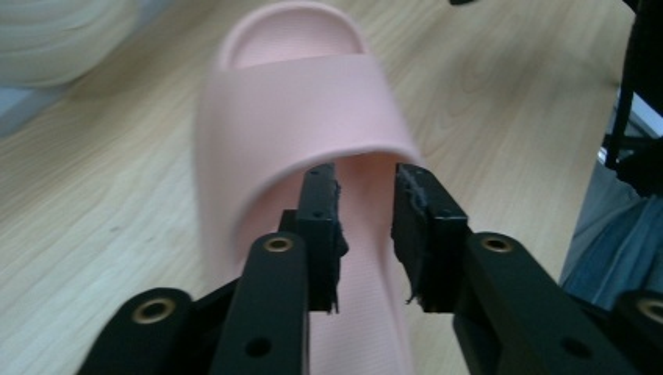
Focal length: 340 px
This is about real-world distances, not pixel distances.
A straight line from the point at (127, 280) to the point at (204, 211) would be 1.9 inches long.
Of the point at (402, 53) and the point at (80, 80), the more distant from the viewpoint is the point at (402, 53).
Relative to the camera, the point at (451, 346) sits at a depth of 7.7 inches.
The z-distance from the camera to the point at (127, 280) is 6.4 inches.
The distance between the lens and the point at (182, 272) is 6.7 inches.
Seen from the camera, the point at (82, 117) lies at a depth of 7.1 inches.
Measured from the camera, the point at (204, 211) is 7.1 inches away.
